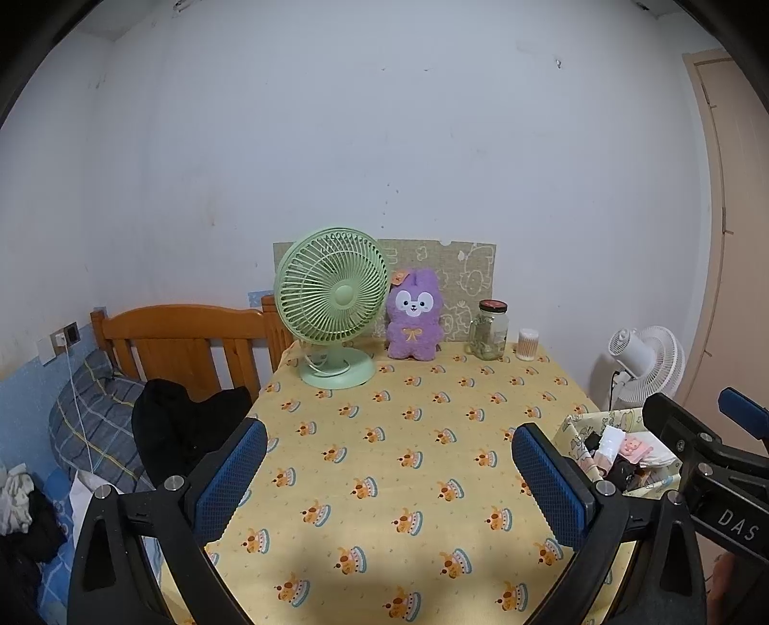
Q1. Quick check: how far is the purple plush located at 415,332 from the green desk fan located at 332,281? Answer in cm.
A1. 27.9 centimetres

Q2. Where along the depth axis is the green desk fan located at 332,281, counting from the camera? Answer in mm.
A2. 483 millimetres

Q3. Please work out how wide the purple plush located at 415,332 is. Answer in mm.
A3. 125 millimetres

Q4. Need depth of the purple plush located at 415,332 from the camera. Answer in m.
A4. 0.698 metres

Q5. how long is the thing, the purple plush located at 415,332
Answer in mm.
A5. 220 millimetres

